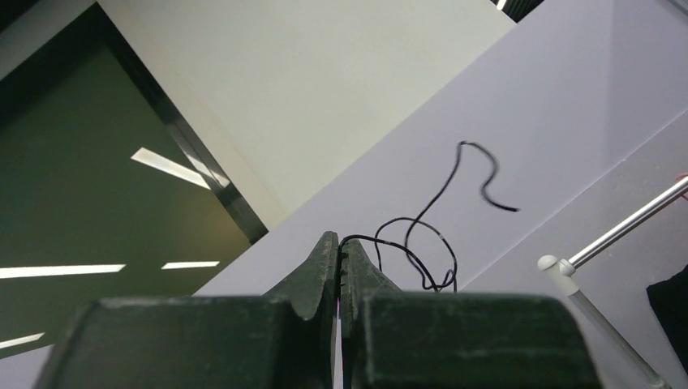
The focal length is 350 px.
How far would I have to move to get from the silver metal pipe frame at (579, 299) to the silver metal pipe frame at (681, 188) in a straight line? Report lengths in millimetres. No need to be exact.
207
